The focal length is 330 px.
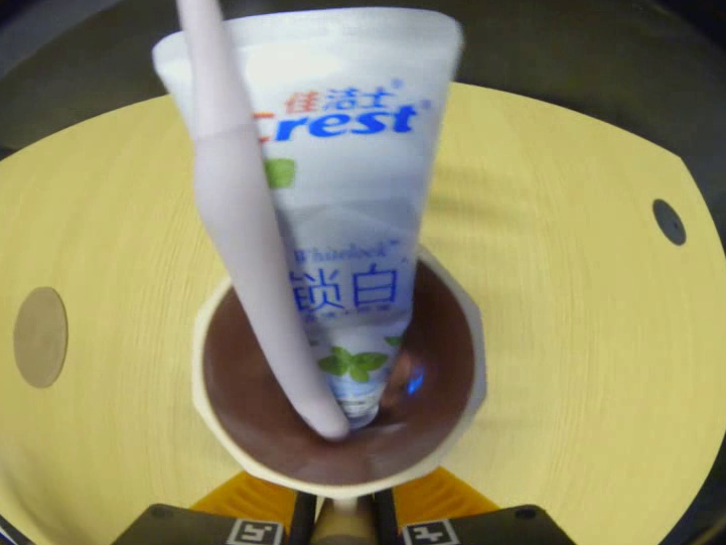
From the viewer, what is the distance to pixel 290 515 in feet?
0.230

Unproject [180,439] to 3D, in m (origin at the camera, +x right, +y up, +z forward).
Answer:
(-0.125, -0.126, 0.174)

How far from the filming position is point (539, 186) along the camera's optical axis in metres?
0.258

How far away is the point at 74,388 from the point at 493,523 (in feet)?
0.995

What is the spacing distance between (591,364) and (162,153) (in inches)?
16.96

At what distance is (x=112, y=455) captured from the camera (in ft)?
0.535

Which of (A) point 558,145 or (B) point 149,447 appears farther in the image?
(A) point 558,145

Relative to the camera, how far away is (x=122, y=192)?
247 millimetres

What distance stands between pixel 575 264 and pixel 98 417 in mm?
409

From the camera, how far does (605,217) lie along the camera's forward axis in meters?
0.252

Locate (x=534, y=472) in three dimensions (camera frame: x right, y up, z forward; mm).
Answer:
(132, -157, 176)

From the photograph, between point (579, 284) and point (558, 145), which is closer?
point (579, 284)

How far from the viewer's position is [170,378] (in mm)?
189

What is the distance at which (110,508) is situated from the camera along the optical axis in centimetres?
14.3

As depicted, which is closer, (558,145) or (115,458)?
(115,458)

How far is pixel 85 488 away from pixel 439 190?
1.393 ft

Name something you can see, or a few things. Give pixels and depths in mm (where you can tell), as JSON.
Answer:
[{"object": "round brown coaster", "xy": [40, 336]}, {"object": "pale pink toothbrush", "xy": [232, 202]}, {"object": "wooden desktop", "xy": [584, 333], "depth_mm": 212}, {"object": "white toothpaste tube", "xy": [342, 152]}, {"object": "beige cup", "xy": [222, 414]}]

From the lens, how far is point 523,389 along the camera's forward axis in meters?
0.197
